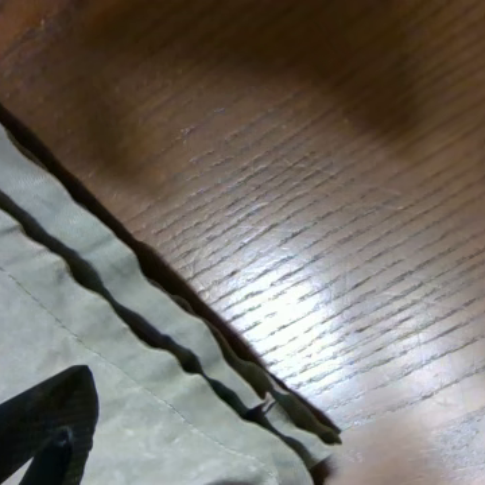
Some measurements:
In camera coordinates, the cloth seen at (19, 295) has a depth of 14 cm.
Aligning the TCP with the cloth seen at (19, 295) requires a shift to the left.
